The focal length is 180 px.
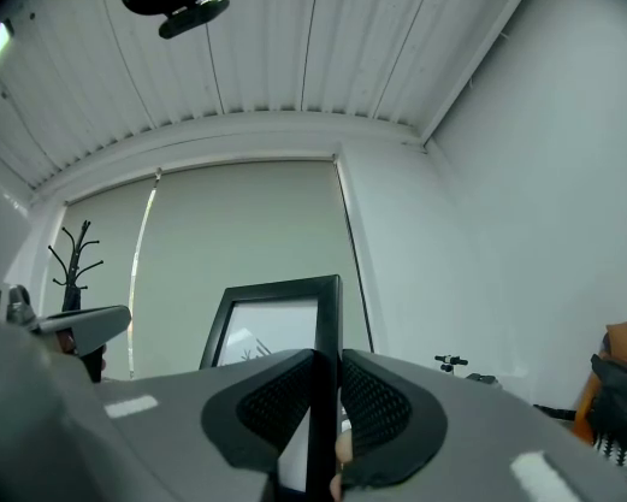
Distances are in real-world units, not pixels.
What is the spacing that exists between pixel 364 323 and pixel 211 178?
1.743 meters

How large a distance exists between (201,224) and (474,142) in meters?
2.366

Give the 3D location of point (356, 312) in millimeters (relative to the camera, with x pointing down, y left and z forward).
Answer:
(423, -296, 1176)

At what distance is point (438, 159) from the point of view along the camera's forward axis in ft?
4.976

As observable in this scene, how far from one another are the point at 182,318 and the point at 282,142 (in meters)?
1.616

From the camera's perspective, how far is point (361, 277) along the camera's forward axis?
4.146 ft

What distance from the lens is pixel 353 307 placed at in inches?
46.72

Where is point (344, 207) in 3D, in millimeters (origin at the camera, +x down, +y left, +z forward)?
(-368, -261, 1492)

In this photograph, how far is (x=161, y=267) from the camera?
3.774 ft

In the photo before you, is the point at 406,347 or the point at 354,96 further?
the point at 354,96

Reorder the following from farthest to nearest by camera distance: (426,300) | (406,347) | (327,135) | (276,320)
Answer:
(327,135), (426,300), (406,347), (276,320)

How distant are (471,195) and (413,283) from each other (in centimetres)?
101.2

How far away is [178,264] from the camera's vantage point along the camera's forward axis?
3.858 ft

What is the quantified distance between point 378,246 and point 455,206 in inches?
39.82

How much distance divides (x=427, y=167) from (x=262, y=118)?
1648 millimetres

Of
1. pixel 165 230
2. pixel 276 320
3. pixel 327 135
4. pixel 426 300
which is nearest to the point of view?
pixel 276 320

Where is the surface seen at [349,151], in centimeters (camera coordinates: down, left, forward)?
(-88.9, -30.7, 147.6)

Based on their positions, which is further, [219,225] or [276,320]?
[219,225]

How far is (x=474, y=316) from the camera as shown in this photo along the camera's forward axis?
1037 mm

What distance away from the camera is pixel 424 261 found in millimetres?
1151

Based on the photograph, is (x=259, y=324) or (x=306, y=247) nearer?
(x=259, y=324)

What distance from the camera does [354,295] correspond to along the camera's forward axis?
3.998 ft

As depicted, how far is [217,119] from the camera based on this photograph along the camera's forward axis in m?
1.362
